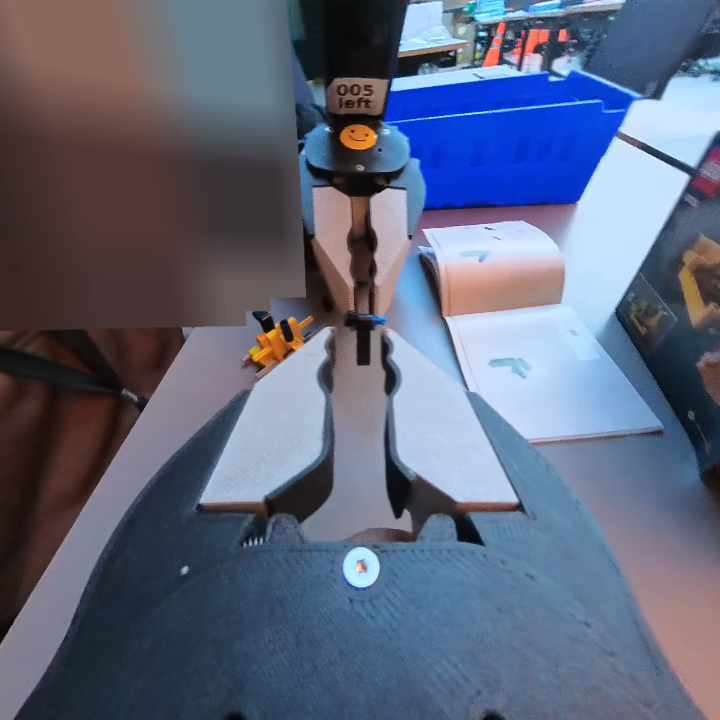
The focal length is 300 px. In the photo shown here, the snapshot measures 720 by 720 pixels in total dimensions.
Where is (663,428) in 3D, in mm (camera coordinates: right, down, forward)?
(180, 40, 178)

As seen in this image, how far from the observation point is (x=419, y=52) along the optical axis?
6.989 ft

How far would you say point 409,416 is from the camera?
0.09m

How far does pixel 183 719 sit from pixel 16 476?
26.9 centimetres

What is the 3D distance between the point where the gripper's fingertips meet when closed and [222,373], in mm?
150

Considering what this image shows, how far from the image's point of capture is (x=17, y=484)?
8.00 inches

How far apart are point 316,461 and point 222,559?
26mm

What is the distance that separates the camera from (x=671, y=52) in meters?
0.92

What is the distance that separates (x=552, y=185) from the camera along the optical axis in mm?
363

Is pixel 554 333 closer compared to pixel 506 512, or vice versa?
pixel 506 512

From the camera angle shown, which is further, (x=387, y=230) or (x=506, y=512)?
(x=387, y=230)

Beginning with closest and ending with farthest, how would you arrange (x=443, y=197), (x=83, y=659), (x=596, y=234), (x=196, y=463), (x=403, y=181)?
1. (x=83, y=659)
2. (x=196, y=463)
3. (x=403, y=181)
4. (x=596, y=234)
5. (x=443, y=197)

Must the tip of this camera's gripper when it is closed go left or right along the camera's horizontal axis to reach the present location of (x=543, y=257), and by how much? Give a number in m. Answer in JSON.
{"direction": "right", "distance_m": 0.152}

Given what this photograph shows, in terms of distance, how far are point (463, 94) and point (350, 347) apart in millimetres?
465

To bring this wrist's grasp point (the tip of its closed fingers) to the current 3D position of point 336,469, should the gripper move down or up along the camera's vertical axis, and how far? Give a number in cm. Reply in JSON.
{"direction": "down", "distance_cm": 8.1}

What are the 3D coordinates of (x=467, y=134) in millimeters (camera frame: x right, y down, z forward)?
(117, -247, 331)

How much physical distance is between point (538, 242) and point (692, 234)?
9.7 centimetres

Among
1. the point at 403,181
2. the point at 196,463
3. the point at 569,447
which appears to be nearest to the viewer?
the point at 196,463

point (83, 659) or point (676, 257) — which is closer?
point (83, 659)

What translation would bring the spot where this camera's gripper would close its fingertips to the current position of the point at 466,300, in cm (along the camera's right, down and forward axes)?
(9.1, -3.7, 10.4)

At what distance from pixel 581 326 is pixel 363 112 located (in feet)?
0.75

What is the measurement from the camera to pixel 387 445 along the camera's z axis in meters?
0.08

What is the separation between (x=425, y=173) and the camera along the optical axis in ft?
1.21

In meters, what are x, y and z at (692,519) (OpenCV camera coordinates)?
(0.162, 0.078, 0.147)

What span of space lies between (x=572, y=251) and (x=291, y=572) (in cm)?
37.6

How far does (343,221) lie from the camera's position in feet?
0.64

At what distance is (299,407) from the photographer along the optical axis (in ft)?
0.29
